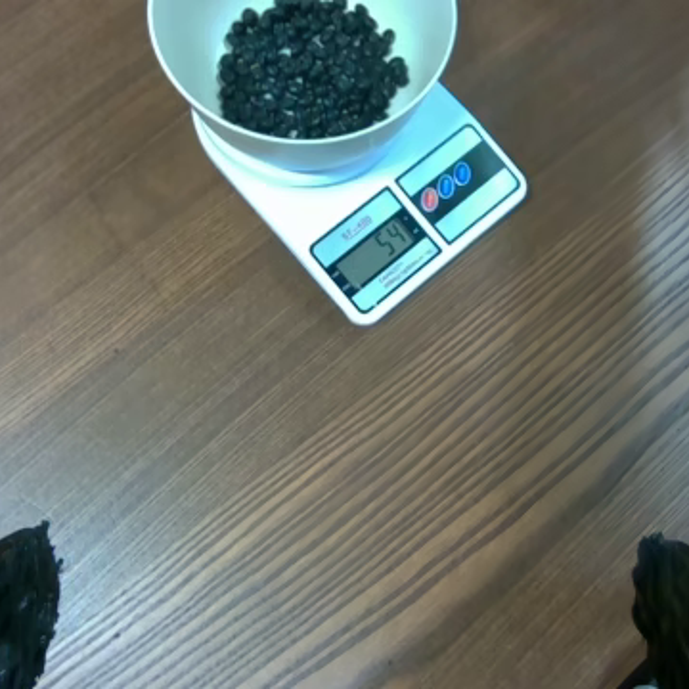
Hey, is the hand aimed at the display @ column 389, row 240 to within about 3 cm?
No
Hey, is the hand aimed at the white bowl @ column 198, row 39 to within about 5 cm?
No
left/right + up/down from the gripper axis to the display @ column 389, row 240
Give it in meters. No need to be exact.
right 0.02, then down 0.04
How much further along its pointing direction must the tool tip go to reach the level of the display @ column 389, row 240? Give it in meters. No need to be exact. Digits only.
0.31
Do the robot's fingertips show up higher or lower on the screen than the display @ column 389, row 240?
Lower
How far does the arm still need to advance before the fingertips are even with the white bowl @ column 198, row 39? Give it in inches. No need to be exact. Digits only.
14
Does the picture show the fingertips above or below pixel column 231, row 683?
Above
